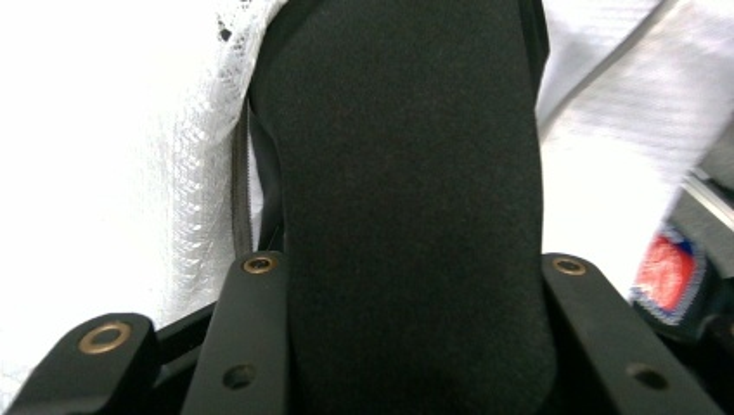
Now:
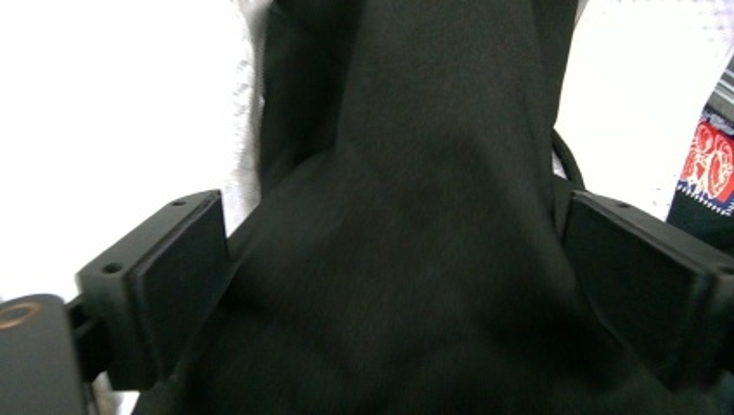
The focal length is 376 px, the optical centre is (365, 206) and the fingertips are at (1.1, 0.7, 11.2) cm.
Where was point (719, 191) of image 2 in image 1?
[667, 299]
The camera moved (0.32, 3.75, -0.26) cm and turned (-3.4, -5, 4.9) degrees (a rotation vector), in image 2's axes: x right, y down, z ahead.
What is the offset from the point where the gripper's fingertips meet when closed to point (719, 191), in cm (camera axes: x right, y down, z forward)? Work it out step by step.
Same point in image 1: (667, 299)
Lens distortion: small
Without the rotation = (667, 299) rotated by (3.4, 5, -4.9) degrees = (728, 253)
Shift in y = 253 - 191 = 62 px
Pixels from centre = 253 - 206 = 47 px
Depth = (focal length * move down - pixels from centre * move ahead) / shift = (376 * 3.75 - 47 * (-0.26)) / 62 = (1410 - (-12.22)) / 62 = 1422.22 / 62 = 22.9 cm
Right of the camera: about 21.8 cm
Down from the camera: about -1.0 cm
From the fingertips = (right, down, depth) - fingertips = (21.8, -1.0, 22.9) - (1.1, 0.7, 11.2) = (20.7, -1.7, 11.7) cm
Between the fingers? no
